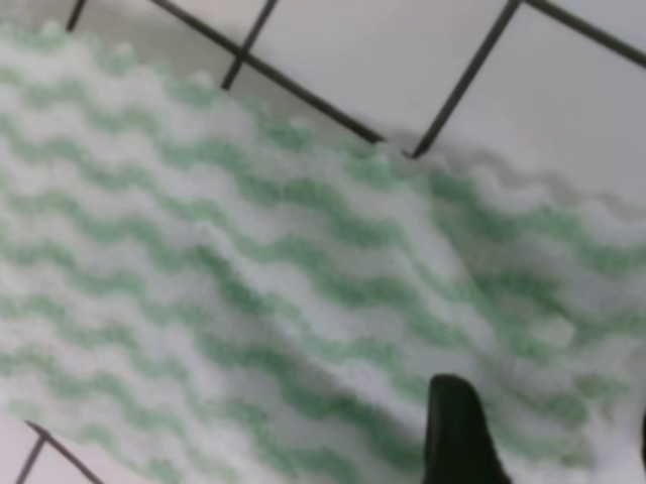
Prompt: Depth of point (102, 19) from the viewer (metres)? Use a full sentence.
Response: Relative to the camera, point (102, 19) sits at a depth of 0.162 metres.

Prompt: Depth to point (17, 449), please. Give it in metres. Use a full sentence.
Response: Relative to the camera, point (17, 449) sits at a depth of 0.182 metres.

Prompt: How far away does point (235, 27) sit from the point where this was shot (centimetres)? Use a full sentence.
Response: The range from the camera to point (235, 27) is 15.3 centimetres.

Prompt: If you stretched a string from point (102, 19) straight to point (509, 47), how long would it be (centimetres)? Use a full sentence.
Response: A string stretched from point (102, 19) to point (509, 47) would measure 10.3 centimetres.

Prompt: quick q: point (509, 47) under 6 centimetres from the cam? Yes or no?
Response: no

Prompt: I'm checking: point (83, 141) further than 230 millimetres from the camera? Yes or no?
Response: no

